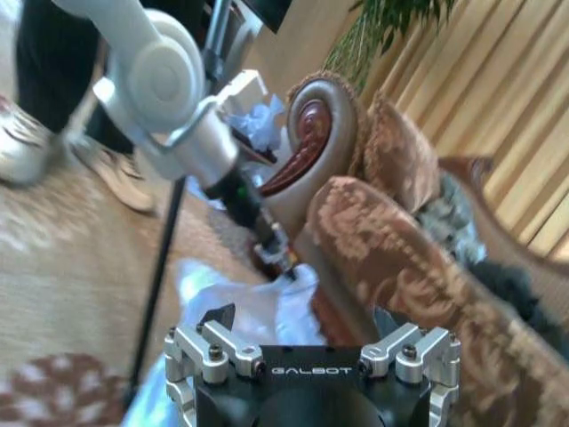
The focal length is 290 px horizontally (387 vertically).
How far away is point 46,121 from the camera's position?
0.699 m

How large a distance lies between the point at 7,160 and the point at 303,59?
8.496 feet

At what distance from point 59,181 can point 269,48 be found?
85.03 inches

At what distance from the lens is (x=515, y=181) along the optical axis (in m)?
1.870

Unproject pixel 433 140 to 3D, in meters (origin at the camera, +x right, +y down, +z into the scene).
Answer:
(1.120, -0.449, 2.207)

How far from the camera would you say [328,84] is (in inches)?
41.43

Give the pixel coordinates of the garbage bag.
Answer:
(259, 307)

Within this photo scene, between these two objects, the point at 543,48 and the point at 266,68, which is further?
the point at 266,68

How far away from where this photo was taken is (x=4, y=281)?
0.492m

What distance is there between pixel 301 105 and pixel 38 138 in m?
0.781

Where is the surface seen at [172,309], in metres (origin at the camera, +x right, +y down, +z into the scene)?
(-0.286, 0.169, 0.721)

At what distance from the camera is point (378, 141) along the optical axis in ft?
3.119

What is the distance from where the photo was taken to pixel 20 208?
1.992ft

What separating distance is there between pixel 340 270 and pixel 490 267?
2.174 ft

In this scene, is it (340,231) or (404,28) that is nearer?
(340,231)

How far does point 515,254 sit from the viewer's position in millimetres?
1353

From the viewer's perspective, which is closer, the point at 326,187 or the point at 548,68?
the point at 326,187

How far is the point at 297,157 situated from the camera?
107.1 centimetres
